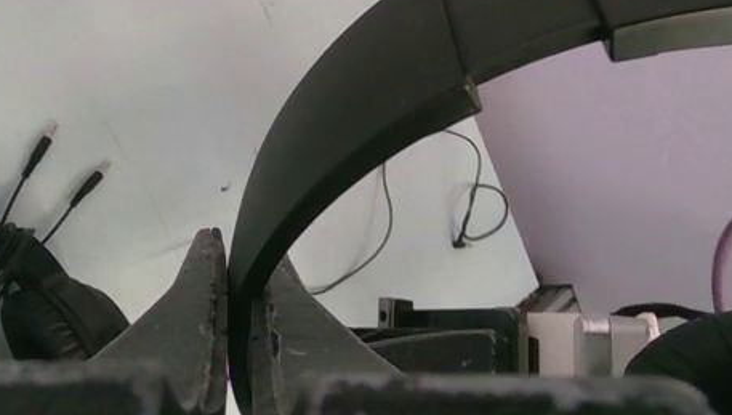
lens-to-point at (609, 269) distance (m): 0.858
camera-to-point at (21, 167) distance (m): 0.458
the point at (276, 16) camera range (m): 0.650
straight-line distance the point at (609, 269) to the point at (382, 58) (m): 0.826
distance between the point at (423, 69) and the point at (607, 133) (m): 0.766
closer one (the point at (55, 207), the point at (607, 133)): point at (55, 207)
